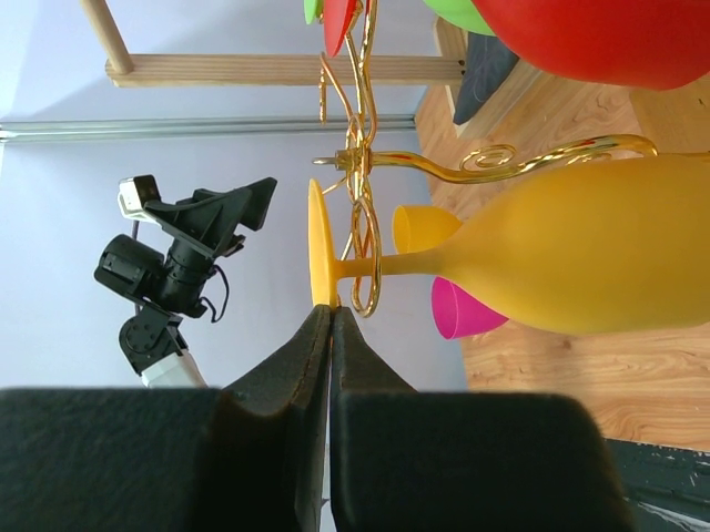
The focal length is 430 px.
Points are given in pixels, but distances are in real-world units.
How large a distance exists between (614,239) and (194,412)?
154 millimetres

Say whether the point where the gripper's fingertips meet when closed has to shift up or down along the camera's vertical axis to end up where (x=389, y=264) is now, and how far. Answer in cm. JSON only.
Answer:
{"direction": "up", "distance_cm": 1.9}

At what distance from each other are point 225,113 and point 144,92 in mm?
174

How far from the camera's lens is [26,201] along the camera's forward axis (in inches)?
35.49

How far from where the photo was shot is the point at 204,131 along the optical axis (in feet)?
3.316

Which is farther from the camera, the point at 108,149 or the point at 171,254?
the point at 108,149

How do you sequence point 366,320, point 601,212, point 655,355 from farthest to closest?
point 366,320
point 655,355
point 601,212

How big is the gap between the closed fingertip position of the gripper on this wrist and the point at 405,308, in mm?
844

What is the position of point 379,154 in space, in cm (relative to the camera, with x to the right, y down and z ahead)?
(1.7, -6.6, 26.4)

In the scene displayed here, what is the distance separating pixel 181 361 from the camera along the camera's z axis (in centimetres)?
53.7

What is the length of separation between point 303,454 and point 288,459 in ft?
0.052

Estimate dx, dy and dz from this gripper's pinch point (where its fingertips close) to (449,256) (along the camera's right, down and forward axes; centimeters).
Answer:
(4.5, -2.2, 1.9)

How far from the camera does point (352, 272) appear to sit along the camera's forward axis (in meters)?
0.164

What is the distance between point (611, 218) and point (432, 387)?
0.851m

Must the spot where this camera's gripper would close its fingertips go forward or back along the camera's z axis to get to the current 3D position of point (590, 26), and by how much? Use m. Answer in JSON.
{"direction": "forward", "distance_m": 0.026}

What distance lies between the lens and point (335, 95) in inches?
38.84

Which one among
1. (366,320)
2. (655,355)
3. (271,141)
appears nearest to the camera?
(655,355)

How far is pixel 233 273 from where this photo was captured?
93.8 cm

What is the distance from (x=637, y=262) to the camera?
14.7 cm

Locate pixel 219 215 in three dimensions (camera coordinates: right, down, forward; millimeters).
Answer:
(-150, -54, 488)

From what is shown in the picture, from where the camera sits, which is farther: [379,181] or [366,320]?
[379,181]

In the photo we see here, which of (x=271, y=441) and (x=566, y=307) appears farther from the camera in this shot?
(x=566, y=307)

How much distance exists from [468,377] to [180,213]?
0.649m

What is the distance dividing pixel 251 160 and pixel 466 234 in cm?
92.8

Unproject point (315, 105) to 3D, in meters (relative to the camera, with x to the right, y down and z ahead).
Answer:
(-0.086, -0.371, 1.016)

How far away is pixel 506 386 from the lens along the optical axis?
2.404 ft

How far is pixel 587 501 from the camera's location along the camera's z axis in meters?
0.029
